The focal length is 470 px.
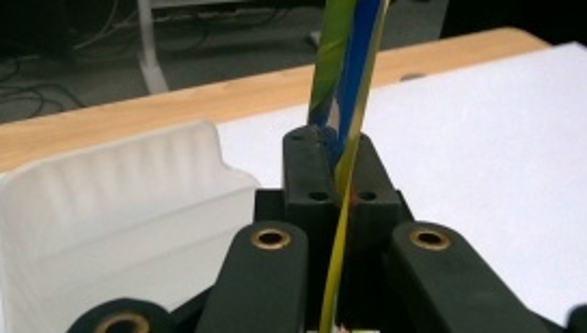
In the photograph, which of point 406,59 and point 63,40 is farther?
point 63,40

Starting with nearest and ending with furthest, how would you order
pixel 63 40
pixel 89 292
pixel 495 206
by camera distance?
1. pixel 89 292
2. pixel 495 206
3. pixel 63 40

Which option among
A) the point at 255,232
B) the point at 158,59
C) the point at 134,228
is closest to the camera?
the point at 255,232

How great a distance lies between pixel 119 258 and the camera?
247 mm

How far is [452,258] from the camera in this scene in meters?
0.069

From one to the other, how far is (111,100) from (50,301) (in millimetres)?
1431

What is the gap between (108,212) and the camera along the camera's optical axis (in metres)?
0.275

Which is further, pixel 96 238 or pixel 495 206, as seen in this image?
pixel 495 206

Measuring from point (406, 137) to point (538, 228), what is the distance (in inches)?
5.16

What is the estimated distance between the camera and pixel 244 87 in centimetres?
51.4

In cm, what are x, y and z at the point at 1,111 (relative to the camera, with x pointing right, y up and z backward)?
(-93.8, 17.6, -145.3)

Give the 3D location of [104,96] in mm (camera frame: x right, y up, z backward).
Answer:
(-640, 237, -1551)

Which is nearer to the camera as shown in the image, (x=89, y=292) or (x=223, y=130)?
(x=89, y=292)

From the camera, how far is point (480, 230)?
14.08 inches

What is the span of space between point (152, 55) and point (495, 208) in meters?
1.432

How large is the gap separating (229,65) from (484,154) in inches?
57.14

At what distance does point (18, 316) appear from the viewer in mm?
183

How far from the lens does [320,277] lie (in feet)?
0.268

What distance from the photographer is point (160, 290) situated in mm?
243

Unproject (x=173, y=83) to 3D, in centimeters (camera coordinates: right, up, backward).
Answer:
(-42.7, 29.6, -163.8)

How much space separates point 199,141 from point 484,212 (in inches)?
9.01

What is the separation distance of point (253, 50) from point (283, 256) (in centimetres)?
187.1

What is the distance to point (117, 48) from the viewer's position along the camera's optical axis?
1781 millimetres
